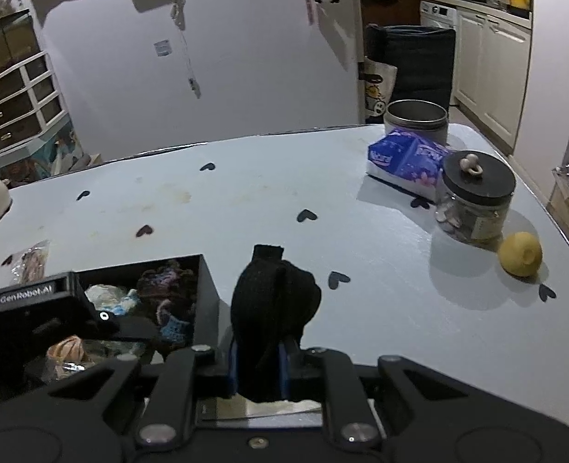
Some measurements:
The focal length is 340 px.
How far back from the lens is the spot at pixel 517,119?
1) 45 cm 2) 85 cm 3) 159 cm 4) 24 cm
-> 3)
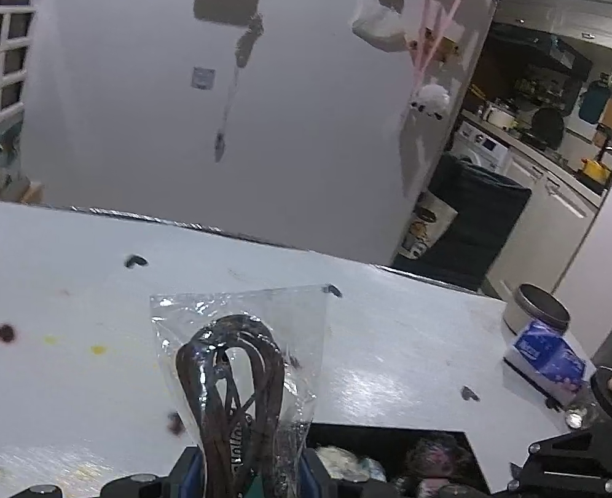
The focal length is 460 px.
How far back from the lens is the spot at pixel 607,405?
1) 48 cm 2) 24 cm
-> 1)
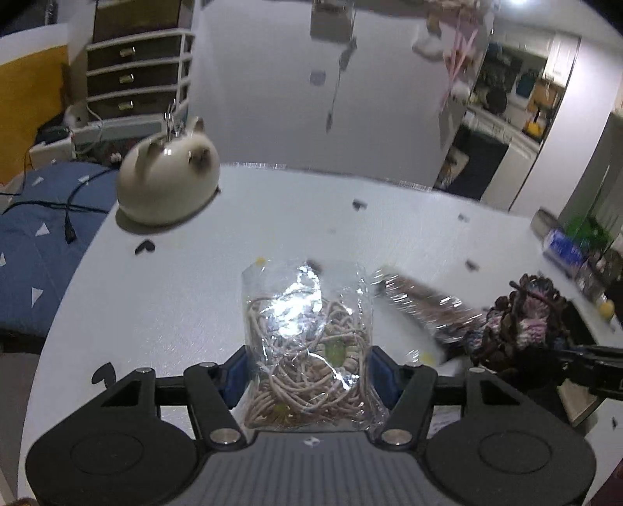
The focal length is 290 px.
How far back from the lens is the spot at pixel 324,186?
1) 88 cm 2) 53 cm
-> 2)
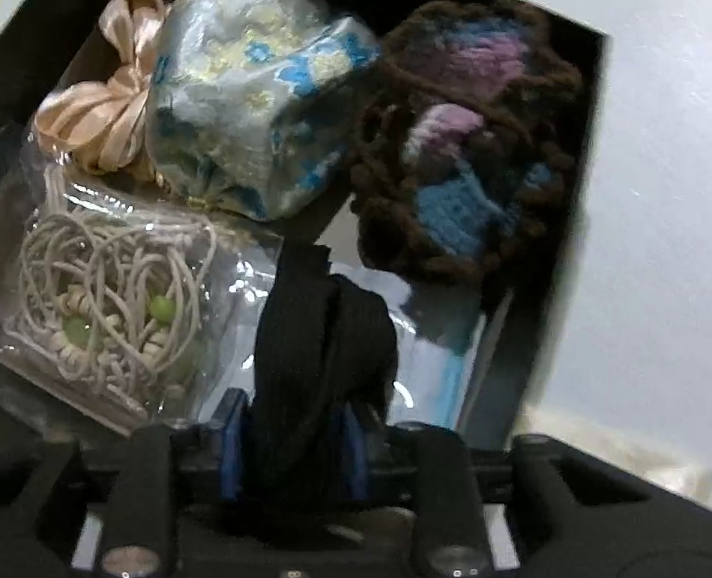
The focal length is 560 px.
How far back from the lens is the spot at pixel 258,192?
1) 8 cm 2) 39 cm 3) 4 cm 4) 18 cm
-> 4)
